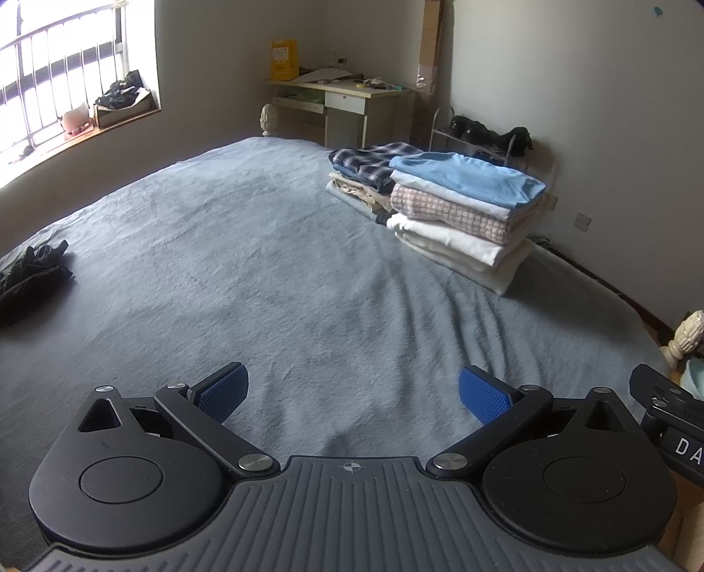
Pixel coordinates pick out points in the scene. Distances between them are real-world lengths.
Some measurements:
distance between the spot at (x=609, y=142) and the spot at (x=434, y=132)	923 mm
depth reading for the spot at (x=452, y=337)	560 mm
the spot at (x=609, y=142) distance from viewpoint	1111 mm
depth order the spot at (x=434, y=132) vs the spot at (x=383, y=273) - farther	the spot at (x=434, y=132)
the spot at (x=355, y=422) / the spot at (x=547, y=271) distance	614 mm
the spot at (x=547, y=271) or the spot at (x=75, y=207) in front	the spot at (x=547, y=271)
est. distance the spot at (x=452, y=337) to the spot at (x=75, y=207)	1860 mm
